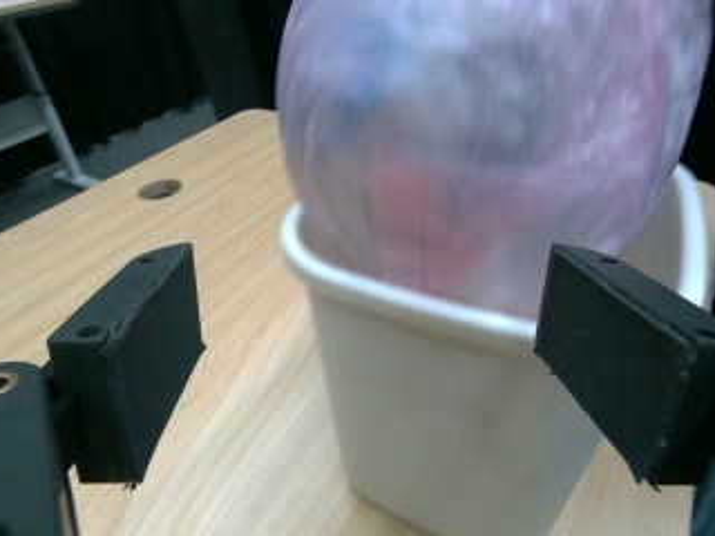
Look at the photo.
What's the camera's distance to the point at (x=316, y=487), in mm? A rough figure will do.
251
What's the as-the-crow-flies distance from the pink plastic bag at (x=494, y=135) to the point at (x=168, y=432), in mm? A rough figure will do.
249
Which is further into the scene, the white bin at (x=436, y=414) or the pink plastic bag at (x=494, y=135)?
white bin
